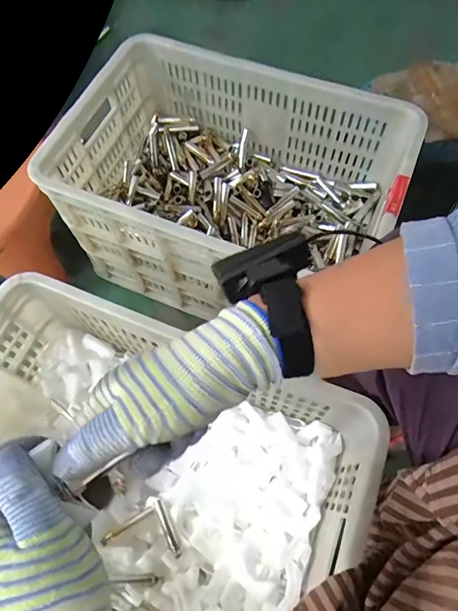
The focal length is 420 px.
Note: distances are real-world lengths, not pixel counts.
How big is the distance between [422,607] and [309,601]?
0.12m

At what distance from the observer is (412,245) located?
27.4cm

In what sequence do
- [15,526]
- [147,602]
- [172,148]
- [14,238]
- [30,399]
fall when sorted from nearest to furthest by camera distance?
[15,526] < [147,602] < [30,399] < [14,238] < [172,148]

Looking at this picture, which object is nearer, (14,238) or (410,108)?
(410,108)

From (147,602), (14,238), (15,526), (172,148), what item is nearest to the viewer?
(15,526)

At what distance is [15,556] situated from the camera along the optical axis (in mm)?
227

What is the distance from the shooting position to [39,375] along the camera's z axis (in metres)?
0.68

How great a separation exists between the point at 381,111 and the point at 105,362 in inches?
22.89

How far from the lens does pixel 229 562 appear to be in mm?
568

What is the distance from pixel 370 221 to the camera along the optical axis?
2.478 ft

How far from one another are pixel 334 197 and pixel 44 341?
0.58 metres

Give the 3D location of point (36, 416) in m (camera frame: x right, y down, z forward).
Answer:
(-0.298, 0.172, 0.656)

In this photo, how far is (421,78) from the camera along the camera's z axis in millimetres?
777

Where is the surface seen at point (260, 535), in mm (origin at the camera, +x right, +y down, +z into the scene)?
(45, 325, 597)

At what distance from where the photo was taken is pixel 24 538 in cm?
23.2

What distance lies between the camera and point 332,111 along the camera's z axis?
68.9 centimetres

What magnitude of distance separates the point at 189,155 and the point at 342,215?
31.8cm

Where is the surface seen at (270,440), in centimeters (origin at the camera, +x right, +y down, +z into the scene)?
(6.4, 20.8, 65.0)

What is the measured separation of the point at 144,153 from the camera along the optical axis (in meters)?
0.84

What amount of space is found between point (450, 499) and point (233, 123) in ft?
2.30

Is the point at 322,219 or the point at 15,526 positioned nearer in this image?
the point at 15,526

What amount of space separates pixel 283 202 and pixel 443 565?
0.62 metres

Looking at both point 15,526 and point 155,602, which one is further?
point 155,602
